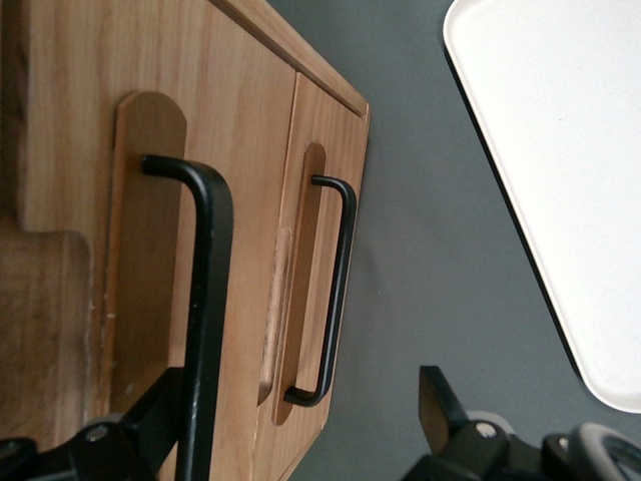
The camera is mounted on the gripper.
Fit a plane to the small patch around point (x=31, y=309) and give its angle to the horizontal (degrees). 87°.
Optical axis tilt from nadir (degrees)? 23°.
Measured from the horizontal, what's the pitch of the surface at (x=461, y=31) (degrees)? 3°.
